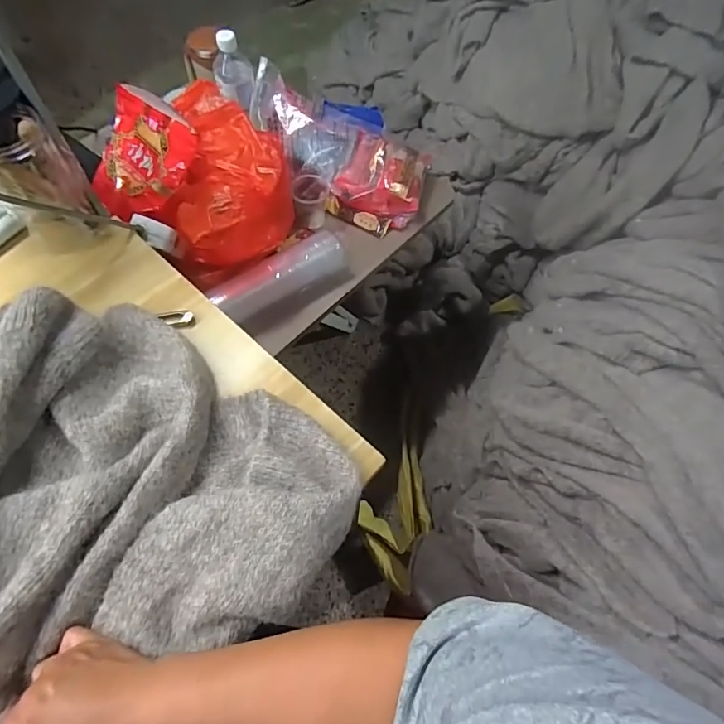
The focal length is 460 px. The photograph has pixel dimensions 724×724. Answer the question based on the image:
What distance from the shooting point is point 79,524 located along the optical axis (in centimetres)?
38.2

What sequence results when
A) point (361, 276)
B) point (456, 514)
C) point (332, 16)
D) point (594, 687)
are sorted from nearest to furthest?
point (594, 687) → point (361, 276) → point (456, 514) → point (332, 16)

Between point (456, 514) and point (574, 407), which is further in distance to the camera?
point (456, 514)

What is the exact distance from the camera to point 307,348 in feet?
4.419

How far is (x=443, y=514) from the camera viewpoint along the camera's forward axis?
0.990 meters

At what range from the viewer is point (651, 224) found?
910 millimetres

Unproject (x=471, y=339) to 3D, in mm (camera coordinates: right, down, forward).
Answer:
(289, -60, 1215)

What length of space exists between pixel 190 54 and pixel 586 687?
3.608 ft

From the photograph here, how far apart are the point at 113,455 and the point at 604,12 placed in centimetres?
133.2

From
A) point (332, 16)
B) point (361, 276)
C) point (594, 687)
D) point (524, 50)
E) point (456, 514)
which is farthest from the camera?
point (332, 16)

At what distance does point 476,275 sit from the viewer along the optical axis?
4.196 feet

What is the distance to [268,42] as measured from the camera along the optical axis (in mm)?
2095

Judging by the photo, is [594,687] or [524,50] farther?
[524,50]

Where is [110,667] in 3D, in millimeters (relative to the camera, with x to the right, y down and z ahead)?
(-181, 220, 332)

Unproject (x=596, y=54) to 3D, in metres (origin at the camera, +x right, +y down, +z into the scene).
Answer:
(0.531, -0.698, 1.047)

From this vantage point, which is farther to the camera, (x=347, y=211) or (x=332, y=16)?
(x=332, y=16)

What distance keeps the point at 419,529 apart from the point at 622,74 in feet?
3.608

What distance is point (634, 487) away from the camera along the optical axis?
2.337 ft

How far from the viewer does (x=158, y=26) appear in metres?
2.013

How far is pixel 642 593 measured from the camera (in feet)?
2.269

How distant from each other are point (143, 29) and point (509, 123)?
5.788 feet

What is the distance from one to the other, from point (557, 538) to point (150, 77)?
230.7 centimetres

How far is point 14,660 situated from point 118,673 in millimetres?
110
